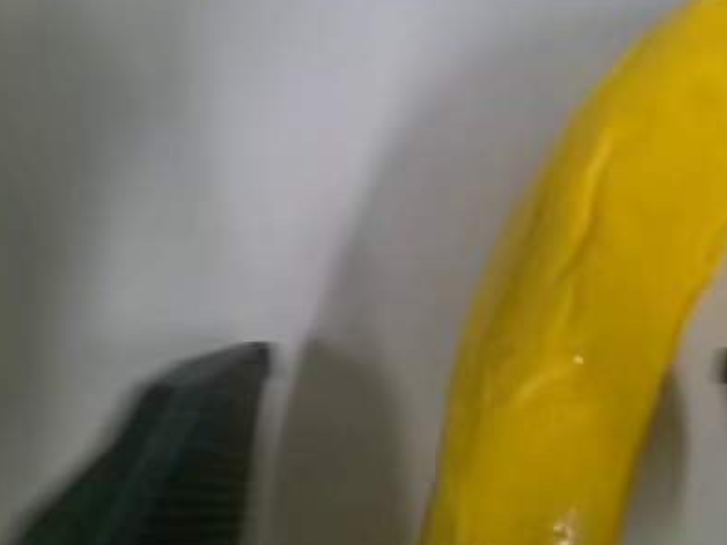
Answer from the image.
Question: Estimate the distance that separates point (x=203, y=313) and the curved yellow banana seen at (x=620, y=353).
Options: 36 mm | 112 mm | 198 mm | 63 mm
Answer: 63 mm

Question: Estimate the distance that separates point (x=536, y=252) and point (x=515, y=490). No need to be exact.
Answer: 26 mm

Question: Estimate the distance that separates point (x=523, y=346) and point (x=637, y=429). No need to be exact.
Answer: 16 mm

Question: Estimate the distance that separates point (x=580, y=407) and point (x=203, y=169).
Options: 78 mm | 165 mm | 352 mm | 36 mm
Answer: 78 mm

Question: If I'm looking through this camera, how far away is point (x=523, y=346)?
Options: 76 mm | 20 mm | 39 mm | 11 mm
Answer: 76 mm

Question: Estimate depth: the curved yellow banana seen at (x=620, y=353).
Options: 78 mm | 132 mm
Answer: 78 mm

